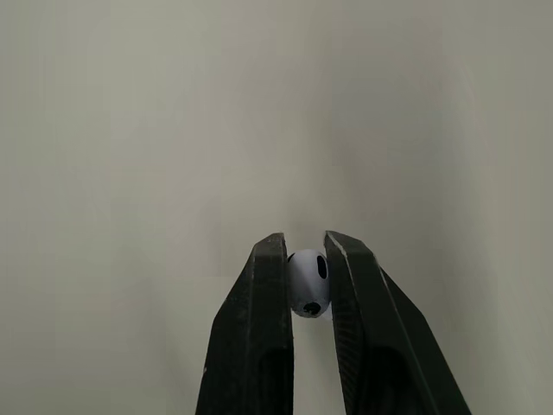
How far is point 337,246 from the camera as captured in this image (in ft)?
0.278

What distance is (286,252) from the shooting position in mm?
85

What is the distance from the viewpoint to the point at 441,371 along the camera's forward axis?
59 millimetres

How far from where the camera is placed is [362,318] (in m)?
0.063

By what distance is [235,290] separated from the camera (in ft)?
0.236

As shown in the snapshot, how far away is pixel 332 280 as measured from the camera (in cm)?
8.7

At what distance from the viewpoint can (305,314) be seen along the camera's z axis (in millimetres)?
90

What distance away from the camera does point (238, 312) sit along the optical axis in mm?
67

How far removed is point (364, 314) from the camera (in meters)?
0.064
